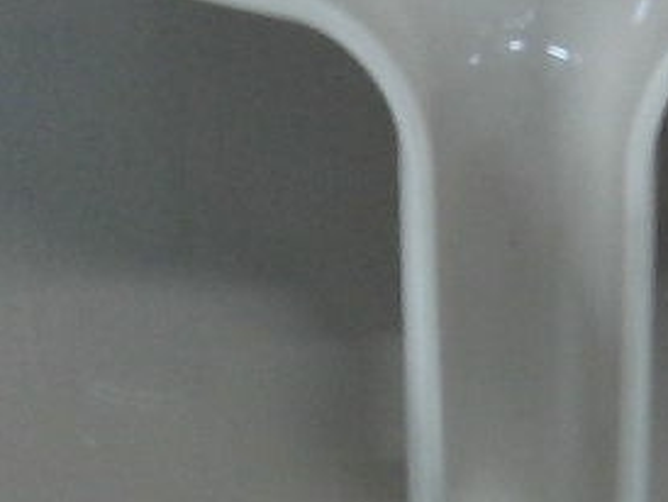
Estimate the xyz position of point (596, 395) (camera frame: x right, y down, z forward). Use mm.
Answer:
(37, 21, 157)

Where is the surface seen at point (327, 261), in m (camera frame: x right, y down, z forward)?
(-0.001, 0.002, 0.211)

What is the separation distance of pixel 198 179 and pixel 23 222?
0.113 feet

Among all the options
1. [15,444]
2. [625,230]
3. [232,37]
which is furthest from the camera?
[15,444]

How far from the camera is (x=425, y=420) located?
0.156 m

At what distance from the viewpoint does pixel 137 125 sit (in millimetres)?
209

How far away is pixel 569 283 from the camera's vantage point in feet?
0.522

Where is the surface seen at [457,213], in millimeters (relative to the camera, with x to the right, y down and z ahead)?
(17, -5, 159)

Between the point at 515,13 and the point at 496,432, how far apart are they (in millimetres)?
59

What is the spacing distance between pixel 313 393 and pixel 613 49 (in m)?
0.094

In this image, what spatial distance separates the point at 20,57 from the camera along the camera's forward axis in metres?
0.209

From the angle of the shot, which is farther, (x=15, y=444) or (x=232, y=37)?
(x=15, y=444)

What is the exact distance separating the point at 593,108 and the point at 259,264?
0.259ft

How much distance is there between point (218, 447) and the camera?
22.4 cm

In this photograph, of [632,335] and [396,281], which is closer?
[632,335]

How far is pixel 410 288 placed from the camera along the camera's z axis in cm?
15.7

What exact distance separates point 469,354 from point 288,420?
69mm

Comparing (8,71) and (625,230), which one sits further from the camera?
(8,71)

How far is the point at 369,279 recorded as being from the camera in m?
0.211

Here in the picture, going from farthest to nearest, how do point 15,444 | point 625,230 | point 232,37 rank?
1. point 15,444
2. point 232,37
3. point 625,230

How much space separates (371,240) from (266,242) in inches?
0.77

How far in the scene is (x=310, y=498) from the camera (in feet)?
0.737

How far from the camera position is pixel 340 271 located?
0.211 meters
